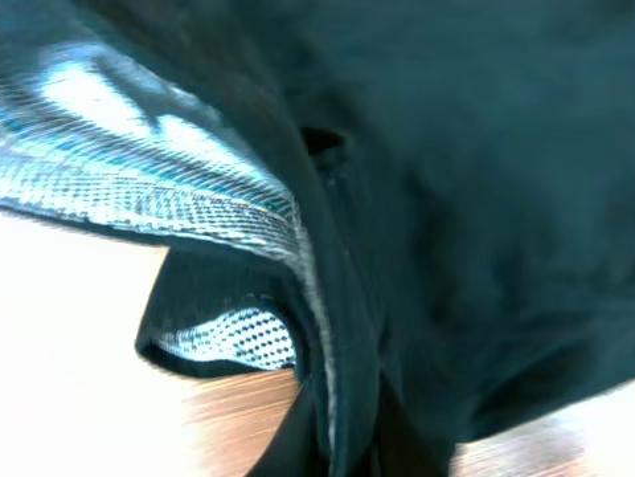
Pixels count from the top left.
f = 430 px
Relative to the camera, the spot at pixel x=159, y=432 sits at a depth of 254 millimeters.
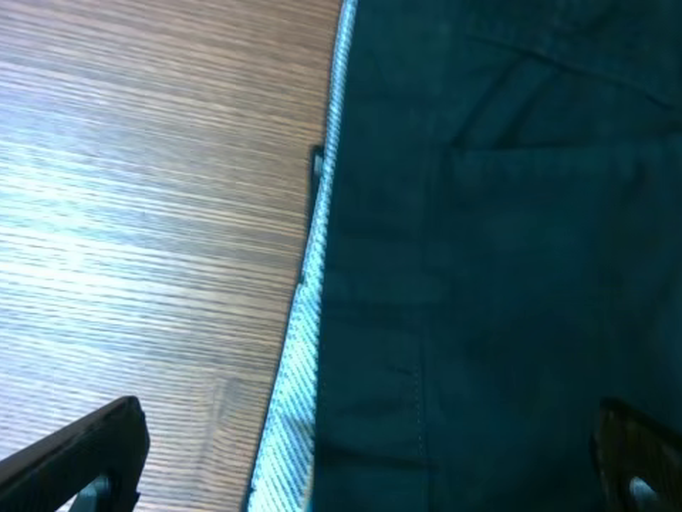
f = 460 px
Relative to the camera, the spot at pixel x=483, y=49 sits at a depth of 215 millimeters.
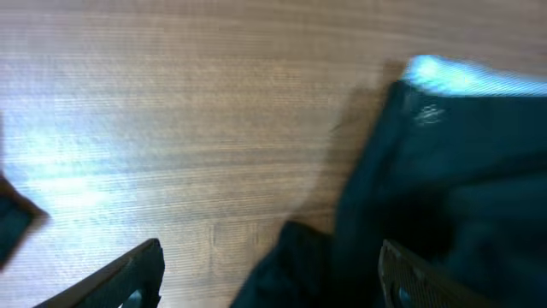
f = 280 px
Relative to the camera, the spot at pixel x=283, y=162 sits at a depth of 250 millimeters.
